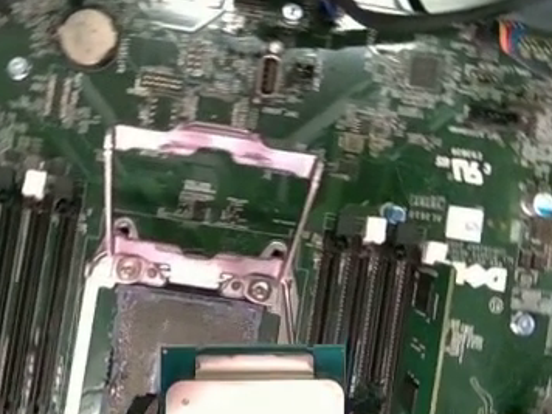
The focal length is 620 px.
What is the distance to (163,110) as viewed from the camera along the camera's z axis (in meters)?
0.22

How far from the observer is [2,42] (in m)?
0.21

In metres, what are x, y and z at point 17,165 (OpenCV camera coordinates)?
(-0.093, -0.015, 0.212)

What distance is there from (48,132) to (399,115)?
128 millimetres

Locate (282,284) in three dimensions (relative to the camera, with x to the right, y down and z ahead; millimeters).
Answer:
(2, 27, 222)

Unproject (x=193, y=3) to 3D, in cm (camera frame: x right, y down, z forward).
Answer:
(-3.0, -7.5, 22.0)

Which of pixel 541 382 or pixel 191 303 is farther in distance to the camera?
pixel 541 382

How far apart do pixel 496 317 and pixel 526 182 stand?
0.05 meters

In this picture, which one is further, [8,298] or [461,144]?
[461,144]

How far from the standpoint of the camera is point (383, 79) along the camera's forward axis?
9.01 inches

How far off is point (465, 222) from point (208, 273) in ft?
0.32

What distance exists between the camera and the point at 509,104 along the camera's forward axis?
0.23 metres

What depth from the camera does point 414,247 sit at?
22.1cm

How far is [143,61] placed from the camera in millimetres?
218

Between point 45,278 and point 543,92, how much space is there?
0.639 feet

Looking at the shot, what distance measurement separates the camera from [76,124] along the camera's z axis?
215 millimetres

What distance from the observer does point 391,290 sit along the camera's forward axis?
22.5 cm

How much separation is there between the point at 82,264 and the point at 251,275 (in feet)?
0.20

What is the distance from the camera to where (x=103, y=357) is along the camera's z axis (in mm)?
216

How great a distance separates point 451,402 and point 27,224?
0.545 feet
